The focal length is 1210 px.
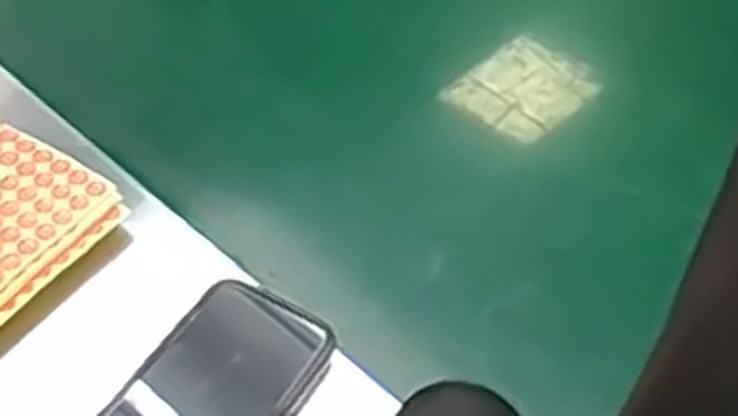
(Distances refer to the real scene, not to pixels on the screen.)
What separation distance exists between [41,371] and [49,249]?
0.079 metres

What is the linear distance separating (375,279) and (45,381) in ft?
0.693

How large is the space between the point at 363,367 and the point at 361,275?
6.3 centimetres

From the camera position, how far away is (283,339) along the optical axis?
650mm

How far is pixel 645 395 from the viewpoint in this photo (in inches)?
14.13

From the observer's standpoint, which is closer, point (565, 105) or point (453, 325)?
point (453, 325)

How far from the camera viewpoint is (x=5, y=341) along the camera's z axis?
64.0 cm

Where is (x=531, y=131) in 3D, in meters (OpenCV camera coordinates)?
(0.111, -0.053, 0.843)

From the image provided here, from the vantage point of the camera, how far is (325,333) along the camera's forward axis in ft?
2.170

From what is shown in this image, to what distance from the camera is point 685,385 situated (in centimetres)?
34.3

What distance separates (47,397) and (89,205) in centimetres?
12.6

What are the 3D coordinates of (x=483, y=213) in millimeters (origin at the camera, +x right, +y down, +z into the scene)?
(69, 3, 741)

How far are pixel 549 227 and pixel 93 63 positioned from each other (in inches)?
17.54

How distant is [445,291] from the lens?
72.1cm

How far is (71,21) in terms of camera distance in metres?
0.961

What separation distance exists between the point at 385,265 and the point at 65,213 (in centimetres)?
19.4

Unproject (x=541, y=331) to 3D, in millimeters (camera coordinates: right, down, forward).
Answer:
(101, 72, 721)

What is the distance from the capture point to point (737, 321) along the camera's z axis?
1.054 ft

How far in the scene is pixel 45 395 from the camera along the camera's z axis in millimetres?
618
